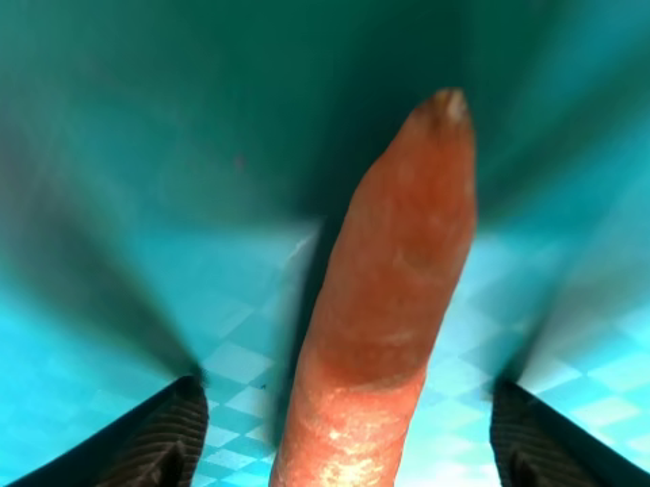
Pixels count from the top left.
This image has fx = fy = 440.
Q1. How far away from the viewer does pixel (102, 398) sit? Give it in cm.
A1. 10.9 cm

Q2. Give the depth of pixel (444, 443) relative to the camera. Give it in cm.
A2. 11.4 cm

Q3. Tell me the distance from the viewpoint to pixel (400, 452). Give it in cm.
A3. 7.2 cm

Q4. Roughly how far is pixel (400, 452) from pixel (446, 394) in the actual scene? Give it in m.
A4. 0.028 m

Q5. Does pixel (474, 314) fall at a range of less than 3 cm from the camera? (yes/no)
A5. No

